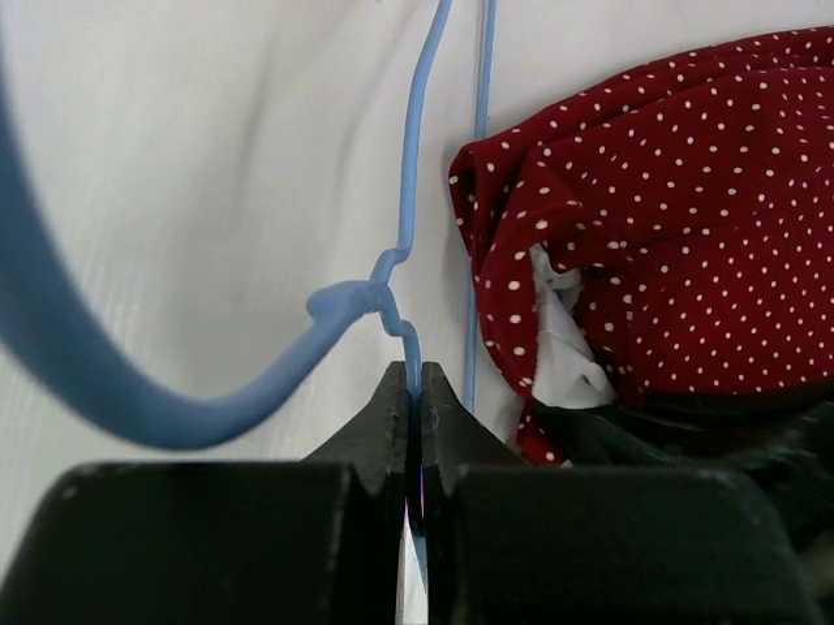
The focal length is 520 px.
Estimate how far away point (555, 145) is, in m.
0.213
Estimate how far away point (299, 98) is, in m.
0.197
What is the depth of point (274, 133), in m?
0.194
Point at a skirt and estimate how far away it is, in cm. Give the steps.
Pixel: (678, 235)
Opposite edges: (637, 66), (663, 392)
Size in the image = √((663 − 637)² + (392 − 66)²) = 327 px
Actual size ≈ 15.0 cm
Distance = focal length × actual size / size in the image = 520 × 15.0 / 327 = 23.9 cm
